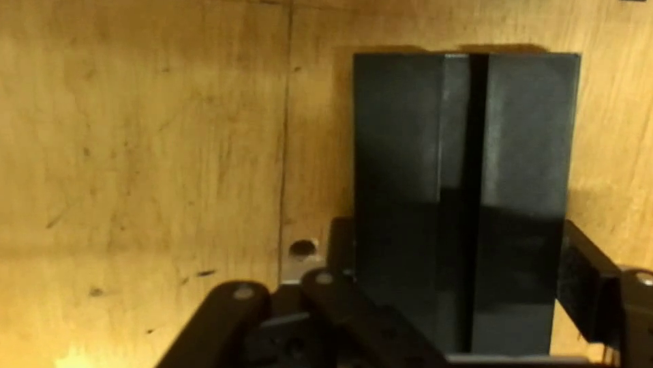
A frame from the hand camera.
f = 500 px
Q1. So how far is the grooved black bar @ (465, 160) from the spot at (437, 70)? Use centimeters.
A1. 3.0cm

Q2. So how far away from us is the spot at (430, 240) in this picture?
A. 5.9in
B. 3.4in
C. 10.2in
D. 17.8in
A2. A

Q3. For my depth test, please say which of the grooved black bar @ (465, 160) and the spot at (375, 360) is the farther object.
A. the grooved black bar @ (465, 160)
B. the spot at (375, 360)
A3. A

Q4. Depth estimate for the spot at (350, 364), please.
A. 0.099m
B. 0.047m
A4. A

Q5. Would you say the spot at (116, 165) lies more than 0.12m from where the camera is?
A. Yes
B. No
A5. A

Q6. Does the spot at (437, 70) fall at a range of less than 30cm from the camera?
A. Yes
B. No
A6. A

